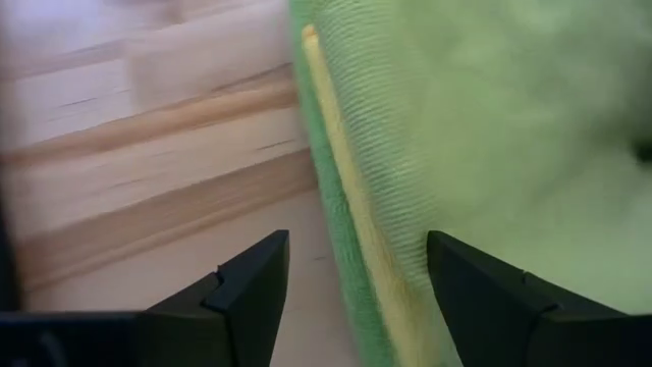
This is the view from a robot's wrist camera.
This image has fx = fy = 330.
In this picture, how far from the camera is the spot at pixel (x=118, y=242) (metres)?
0.156 m

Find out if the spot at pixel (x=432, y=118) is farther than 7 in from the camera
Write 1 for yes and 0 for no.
0

